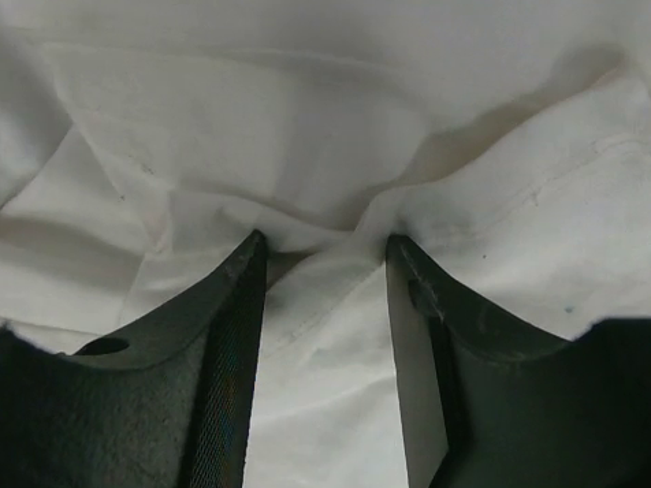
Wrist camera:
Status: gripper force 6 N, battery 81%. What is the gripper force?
The gripper force is 6 N.
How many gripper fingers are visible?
Two
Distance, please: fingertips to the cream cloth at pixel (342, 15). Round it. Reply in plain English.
The cream cloth at pixel (342, 15) is 6 centimetres away.
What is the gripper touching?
White cloth, it seems
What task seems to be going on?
Handling or folding fabric
